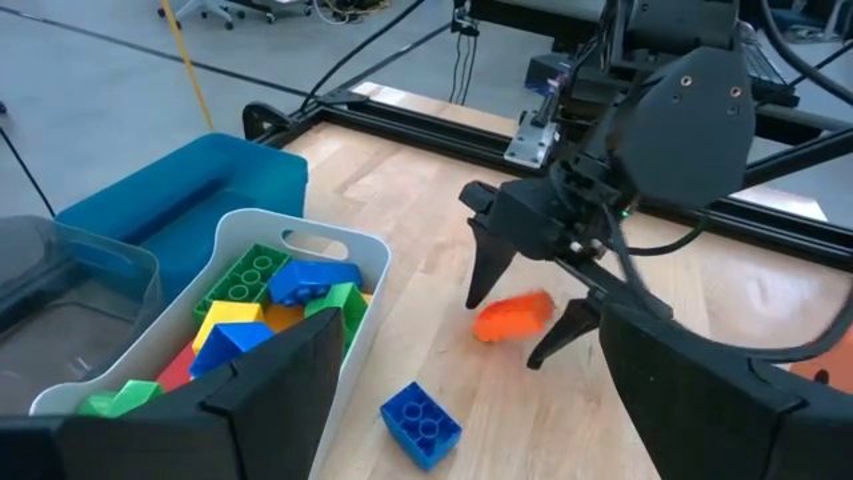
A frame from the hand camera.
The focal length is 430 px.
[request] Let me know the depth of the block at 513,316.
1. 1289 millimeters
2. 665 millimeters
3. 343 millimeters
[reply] 3
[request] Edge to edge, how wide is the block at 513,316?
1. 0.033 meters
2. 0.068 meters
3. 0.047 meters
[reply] 1
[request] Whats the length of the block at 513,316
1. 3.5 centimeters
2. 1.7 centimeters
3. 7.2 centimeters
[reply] 3
